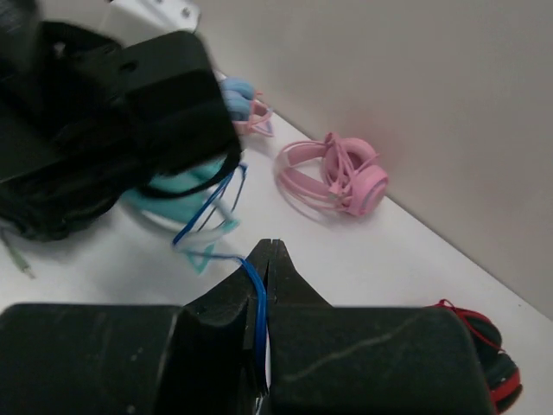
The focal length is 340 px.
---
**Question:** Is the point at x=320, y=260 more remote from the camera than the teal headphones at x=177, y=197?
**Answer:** Yes.

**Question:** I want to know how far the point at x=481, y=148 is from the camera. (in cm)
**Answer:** Approx. 60.3 centimeters.

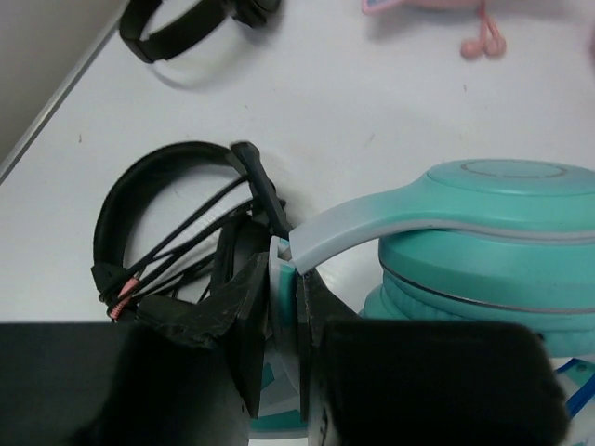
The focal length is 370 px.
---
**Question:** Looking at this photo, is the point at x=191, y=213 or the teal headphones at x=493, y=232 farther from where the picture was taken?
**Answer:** The point at x=191, y=213.

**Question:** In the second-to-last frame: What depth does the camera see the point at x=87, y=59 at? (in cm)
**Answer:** Approx. 16.9 centimeters.

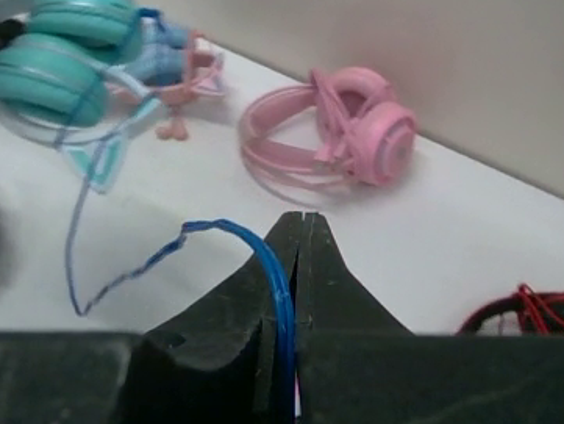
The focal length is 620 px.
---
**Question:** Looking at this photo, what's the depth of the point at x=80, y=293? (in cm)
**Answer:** Approx. 63.7 centimeters.

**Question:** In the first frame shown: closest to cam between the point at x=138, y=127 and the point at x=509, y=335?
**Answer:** The point at x=138, y=127.

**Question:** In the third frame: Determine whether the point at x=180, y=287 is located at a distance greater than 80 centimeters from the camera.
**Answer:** No.

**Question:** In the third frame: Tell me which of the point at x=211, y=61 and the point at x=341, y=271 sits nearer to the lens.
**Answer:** The point at x=341, y=271.

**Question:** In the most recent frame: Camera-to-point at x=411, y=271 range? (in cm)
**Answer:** Approx. 70.2 centimeters.

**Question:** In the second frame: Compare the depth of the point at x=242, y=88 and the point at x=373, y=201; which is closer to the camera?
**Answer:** The point at x=373, y=201.

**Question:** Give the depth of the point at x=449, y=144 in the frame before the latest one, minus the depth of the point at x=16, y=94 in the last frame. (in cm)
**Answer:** -12.7 centimeters.

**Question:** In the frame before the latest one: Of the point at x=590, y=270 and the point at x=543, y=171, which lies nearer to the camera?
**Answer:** The point at x=590, y=270.

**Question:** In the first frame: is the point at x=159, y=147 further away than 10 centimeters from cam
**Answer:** Yes.

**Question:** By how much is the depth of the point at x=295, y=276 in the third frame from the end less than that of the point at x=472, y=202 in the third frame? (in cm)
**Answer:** 67.9 centimeters.

